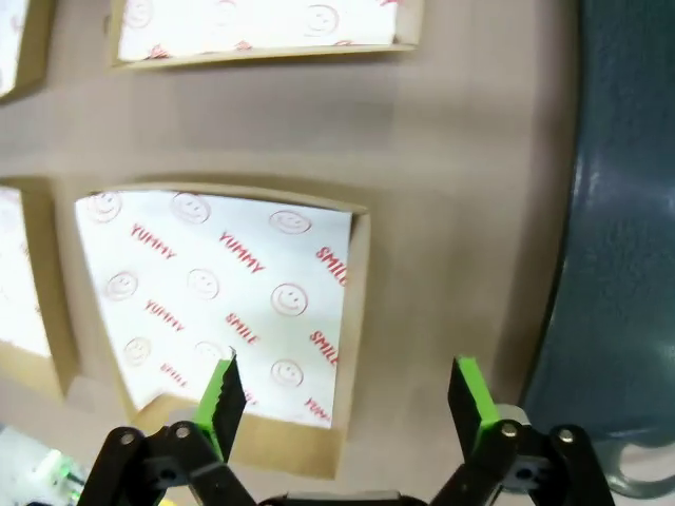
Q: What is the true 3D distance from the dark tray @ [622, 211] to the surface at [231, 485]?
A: 18.7 centimeters
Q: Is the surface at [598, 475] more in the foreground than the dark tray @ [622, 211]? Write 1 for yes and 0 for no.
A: 1
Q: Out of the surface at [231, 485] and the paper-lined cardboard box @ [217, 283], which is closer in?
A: the surface at [231, 485]
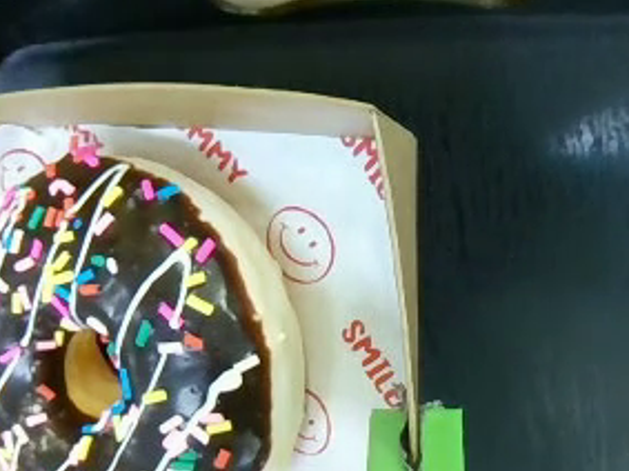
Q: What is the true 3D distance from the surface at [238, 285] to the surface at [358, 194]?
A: 2.9 centimeters
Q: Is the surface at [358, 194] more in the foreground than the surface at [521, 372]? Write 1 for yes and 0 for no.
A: 1
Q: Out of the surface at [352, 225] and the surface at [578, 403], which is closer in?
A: the surface at [352, 225]
